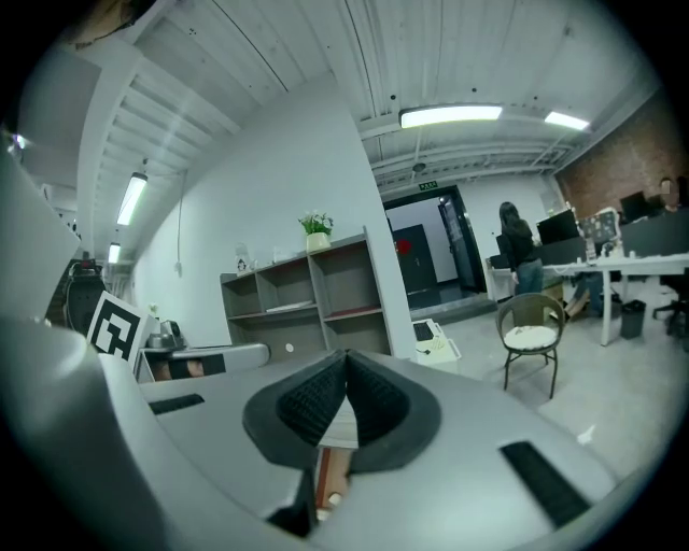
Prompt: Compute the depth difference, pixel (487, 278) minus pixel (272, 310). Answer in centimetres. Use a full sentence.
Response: Behind pixel (272, 310), at a greater camera distance, sits pixel (487, 278), by 183.9 cm.

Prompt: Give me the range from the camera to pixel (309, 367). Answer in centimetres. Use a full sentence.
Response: Pixel (309, 367) is at a depth of 8.2 cm.

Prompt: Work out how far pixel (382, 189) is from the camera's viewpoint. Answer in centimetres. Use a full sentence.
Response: Pixel (382, 189) sits 303.8 cm from the camera.

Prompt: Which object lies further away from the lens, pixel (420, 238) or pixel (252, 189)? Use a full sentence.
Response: Between pixel (420, 238) and pixel (252, 189), the object deeper in the scene is pixel (420, 238).

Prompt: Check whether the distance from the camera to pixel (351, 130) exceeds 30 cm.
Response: Yep.

